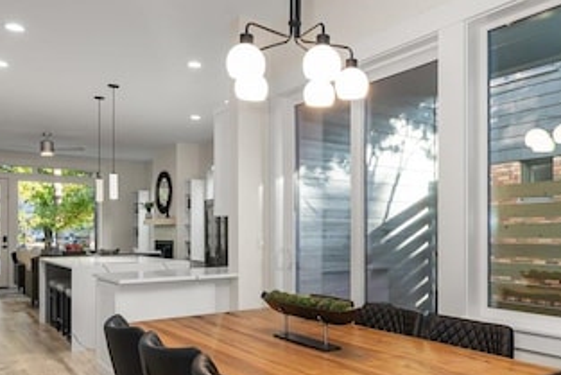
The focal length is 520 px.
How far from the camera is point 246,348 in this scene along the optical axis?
6.82 ft

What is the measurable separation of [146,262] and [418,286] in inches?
149

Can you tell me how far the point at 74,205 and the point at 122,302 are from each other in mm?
8836

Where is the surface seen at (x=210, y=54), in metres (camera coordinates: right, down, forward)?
(-0.64, -1.26, 5.28)

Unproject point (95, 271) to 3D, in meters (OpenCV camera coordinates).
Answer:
(-1.69, 0.80, 5.09)

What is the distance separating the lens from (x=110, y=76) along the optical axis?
6.15 m

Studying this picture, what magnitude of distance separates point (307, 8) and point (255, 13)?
443mm

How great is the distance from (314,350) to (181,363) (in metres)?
0.60

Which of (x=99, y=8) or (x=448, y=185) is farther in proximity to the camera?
(x=99, y=8)

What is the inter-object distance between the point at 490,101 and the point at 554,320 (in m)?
1.16

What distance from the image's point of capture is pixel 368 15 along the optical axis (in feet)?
11.4

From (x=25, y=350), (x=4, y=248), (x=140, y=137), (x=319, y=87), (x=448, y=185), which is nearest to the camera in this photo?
(x=319, y=87)

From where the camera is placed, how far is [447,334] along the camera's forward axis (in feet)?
7.03

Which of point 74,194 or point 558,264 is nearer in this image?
point 558,264

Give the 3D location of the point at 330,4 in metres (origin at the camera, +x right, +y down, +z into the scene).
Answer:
(0.39, -1.32, 3.89)

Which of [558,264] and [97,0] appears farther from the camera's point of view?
[97,0]

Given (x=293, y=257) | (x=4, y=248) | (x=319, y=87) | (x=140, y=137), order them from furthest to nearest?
(x=4, y=248) > (x=140, y=137) > (x=293, y=257) > (x=319, y=87)

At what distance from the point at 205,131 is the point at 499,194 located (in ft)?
23.2

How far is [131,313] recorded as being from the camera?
161 inches

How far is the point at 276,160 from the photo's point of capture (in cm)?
432

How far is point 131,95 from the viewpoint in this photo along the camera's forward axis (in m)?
6.96

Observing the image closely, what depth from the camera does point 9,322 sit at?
727cm

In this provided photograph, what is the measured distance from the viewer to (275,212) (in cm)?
429
